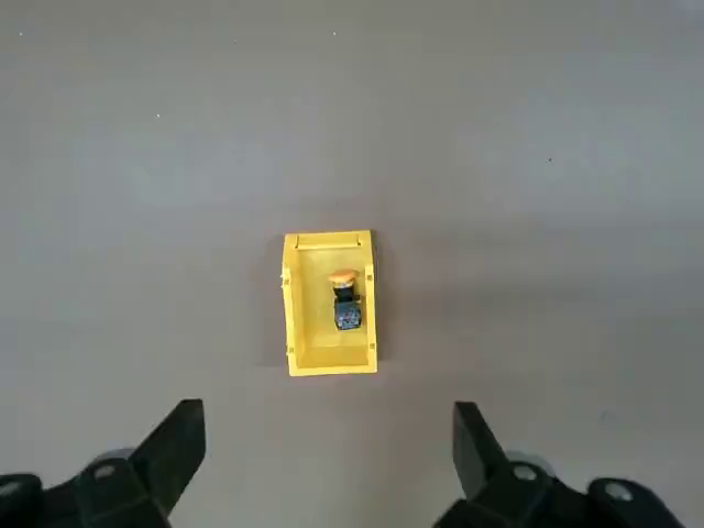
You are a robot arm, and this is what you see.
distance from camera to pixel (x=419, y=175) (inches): 22.9
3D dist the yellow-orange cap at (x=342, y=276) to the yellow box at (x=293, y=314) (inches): 3.5
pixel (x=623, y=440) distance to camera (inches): 25.6
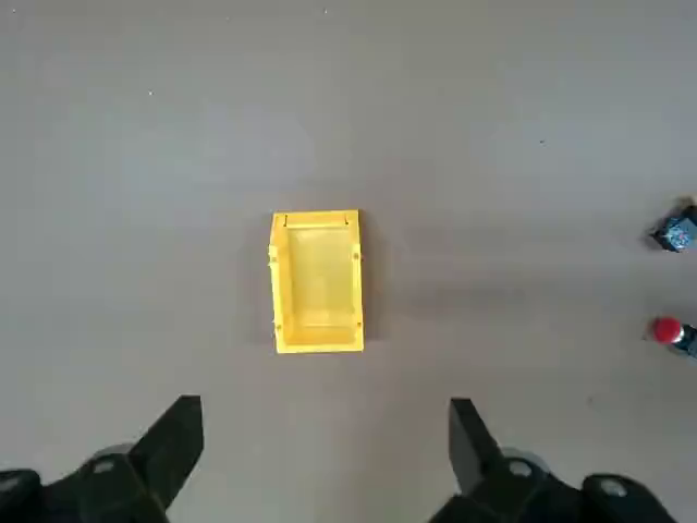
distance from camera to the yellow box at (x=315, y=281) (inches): 23.9
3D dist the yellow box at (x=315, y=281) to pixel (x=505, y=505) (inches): 20.9
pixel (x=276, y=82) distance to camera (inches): 22.0
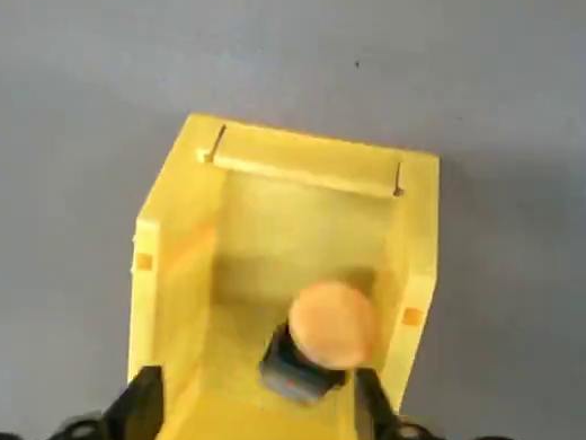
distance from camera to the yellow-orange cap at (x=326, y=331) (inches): 7.7
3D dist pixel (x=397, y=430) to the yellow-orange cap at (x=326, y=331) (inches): 3.8
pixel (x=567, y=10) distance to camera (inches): 7.5
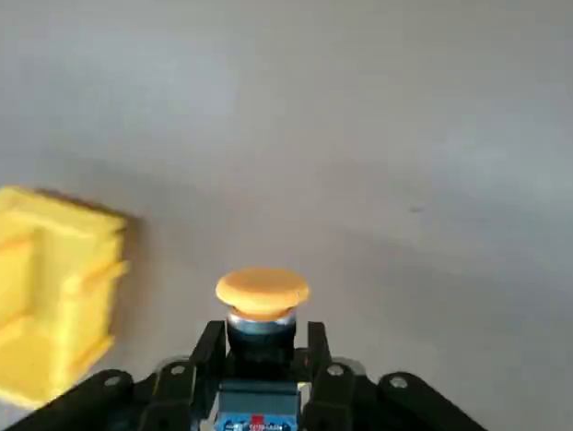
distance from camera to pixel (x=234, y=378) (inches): 4.9
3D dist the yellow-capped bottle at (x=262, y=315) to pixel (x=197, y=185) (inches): 8.7
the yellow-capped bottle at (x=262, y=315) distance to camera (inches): 5.1
